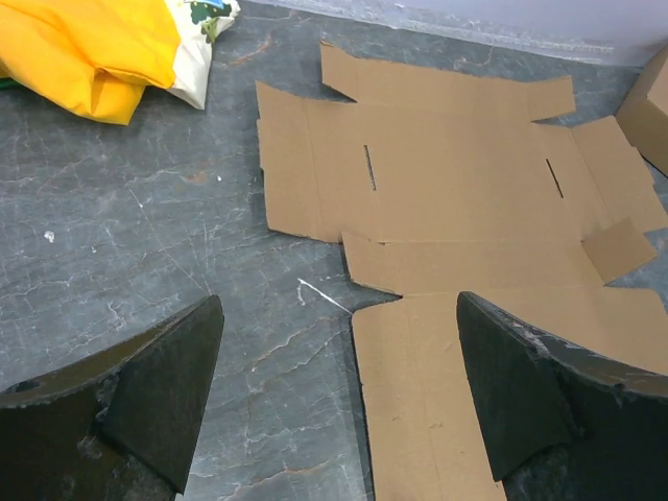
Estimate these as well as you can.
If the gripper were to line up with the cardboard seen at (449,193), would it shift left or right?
Right
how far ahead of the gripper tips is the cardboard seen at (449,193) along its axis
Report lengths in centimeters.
25.8 cm
